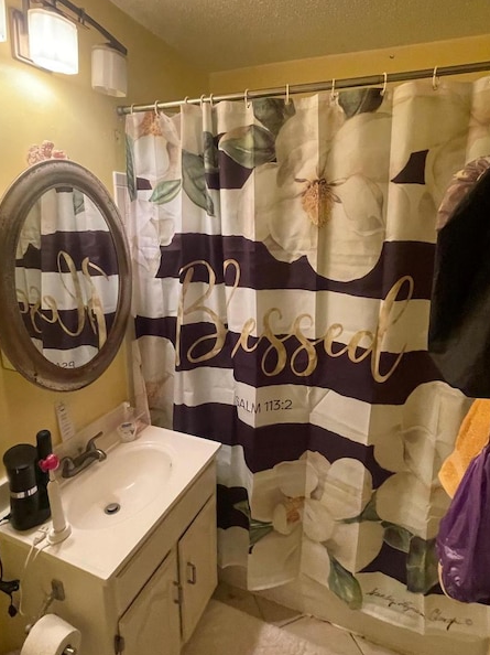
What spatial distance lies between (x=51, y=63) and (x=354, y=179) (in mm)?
943

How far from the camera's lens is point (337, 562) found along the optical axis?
1482mm

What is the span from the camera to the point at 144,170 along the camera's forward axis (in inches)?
54.9

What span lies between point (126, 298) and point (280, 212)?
677 mm

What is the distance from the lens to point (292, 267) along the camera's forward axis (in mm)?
1250

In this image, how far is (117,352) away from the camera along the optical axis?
1.45 metres

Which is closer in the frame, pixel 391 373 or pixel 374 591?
pixel 391 373

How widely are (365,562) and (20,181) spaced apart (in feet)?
5.60

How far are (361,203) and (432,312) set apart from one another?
67 centimetres

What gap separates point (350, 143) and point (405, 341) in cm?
64

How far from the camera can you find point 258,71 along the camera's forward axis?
1714 mm

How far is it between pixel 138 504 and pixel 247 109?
1.38 meters

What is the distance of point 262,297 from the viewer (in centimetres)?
128

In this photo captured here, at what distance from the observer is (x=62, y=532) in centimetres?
106

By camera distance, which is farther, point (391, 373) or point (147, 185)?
point (147, 185)

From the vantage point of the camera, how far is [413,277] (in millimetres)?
1102

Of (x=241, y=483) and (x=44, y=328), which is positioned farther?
(x=241, y=483)

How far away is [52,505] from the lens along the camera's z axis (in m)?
1.05

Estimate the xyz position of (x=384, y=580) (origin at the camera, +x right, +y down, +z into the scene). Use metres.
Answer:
(0.52, 0.93, 1.42)

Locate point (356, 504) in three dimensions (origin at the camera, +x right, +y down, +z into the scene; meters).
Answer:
(0.40, 0.62, 1.35)

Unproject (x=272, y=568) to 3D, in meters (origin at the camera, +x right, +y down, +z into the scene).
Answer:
(0.12, 0.97, 1.57)
